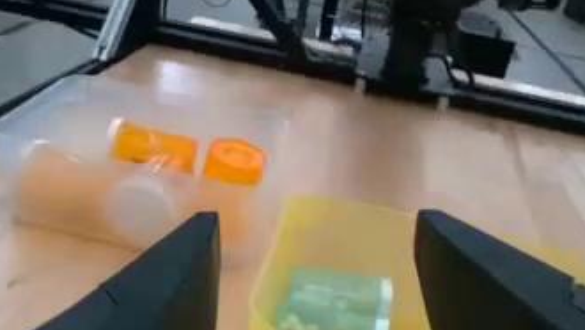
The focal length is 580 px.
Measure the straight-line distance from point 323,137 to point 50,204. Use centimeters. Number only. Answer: 30.1
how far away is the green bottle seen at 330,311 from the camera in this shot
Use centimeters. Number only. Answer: 33.7
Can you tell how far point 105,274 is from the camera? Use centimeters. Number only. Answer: 35.3
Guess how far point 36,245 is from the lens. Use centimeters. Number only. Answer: 36.5
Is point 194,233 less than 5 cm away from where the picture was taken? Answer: Nope.
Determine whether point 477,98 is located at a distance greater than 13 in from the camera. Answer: Yep.
